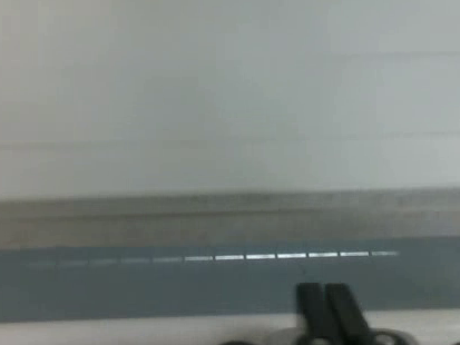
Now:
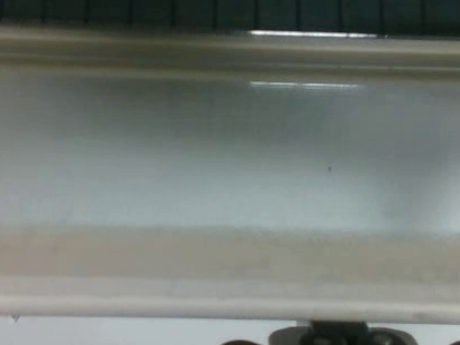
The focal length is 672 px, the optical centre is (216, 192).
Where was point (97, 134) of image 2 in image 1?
out of view
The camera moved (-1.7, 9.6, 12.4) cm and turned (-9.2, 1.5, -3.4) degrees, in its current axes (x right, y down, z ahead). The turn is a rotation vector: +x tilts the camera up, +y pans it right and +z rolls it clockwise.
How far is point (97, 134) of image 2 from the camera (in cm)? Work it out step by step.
Same point in image 1: out of view, so can't triangulate
Depth ≈ 41.5 cm
